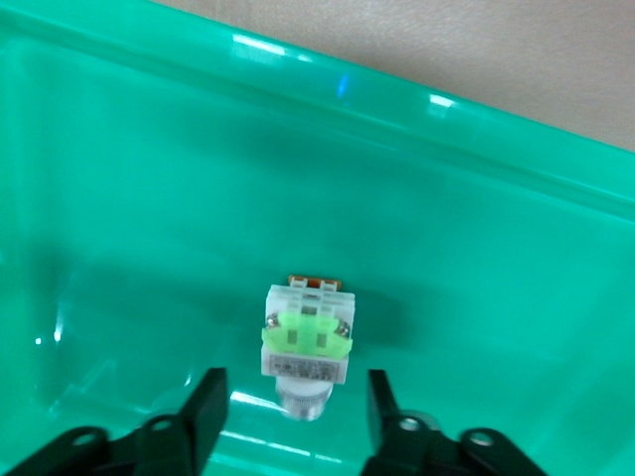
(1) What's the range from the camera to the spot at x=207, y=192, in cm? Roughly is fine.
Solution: Looks like 16 centimeters.
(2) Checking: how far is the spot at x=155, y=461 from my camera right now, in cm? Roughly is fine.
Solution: Estimated at 9 centimeters.
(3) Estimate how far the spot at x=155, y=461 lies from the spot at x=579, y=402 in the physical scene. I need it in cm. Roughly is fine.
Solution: approx 20 centimeters
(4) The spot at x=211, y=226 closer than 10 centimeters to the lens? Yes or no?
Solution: no
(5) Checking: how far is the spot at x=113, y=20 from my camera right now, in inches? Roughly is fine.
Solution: 5 inches or so.
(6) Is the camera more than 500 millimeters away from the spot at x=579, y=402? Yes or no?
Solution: no
